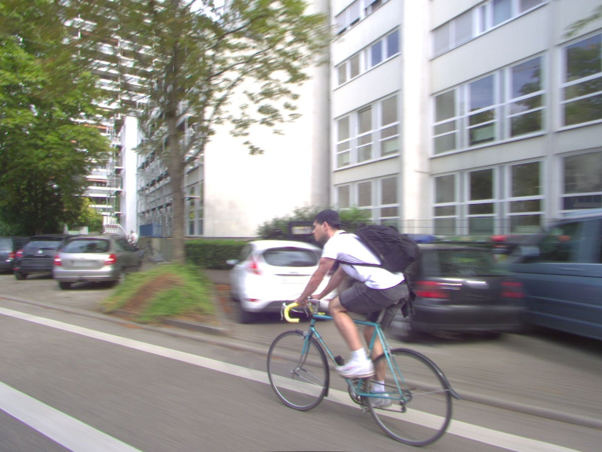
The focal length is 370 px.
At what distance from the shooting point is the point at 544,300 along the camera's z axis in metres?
5.53

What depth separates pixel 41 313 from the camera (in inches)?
289

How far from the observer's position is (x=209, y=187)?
63.8 ft

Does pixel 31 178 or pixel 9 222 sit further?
pixel 9 222

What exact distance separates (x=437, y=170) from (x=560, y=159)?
204 inches

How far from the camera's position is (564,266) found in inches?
208

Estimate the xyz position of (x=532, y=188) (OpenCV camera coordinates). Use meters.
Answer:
(10.00, -1.57, 15.82)

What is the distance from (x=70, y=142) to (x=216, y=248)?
9.07 m

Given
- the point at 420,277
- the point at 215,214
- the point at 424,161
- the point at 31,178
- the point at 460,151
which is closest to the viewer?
the point at 420,277

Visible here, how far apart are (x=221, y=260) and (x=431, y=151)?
36.0ft

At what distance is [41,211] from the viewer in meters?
23.9

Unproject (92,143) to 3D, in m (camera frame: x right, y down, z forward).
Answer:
(-11.05, -4.18, 19.85)

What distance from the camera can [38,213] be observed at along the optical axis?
23911mm

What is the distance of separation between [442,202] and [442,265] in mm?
16472

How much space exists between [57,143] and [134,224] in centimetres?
1807

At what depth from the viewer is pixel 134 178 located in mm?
34568

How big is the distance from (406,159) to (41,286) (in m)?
14.6

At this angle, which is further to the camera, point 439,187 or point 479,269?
point 439,187

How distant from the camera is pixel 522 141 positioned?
13984 mm

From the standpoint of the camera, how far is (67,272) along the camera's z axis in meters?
9.92

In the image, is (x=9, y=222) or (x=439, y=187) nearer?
(x=439, y=187)

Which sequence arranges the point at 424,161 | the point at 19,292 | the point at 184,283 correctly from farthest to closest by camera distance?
the point at 424,161 → the point at 19,292 → the point at 184,283

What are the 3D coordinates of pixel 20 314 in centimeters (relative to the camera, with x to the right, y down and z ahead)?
(-544, 165, 723)
